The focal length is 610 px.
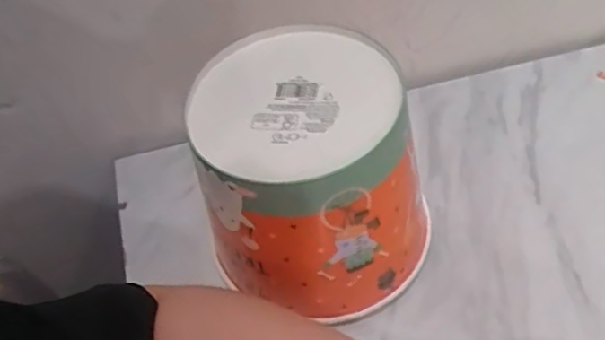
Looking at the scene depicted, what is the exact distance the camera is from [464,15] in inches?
20.61

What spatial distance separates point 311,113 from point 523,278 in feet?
0.654

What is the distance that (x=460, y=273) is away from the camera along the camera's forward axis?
43.9 cm

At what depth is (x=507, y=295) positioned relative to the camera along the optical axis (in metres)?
0.426

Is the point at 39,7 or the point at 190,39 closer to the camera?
the point at 39,7

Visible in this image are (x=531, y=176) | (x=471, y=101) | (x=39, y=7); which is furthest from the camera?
(x=471, y=101)

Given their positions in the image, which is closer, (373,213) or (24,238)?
(373,213)

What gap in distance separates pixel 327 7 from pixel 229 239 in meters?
0.214

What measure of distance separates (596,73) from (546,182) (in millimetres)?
148

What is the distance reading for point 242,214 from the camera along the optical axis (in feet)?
1.151

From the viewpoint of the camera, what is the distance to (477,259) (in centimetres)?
44.6

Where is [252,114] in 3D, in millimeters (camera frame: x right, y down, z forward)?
(-30, -34, 368)

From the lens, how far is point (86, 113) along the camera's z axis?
51.3 cm

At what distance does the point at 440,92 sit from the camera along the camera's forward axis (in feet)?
1.819

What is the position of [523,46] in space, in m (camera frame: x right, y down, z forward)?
(0.205, -0.115, 0.563)

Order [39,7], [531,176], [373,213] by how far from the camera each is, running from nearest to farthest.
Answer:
1. [373,213]
2. [39,7]
3. [531,176]

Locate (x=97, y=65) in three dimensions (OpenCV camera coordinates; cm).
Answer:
(-16.3, -8.4, 48.6)

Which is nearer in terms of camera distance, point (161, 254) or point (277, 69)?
point (277, 69)

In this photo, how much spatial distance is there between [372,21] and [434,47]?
0.237ft

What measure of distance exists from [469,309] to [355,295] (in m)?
0.087

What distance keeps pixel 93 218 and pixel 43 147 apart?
10.1 centimetres

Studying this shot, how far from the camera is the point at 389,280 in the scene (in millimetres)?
405

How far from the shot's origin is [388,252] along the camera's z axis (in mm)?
388
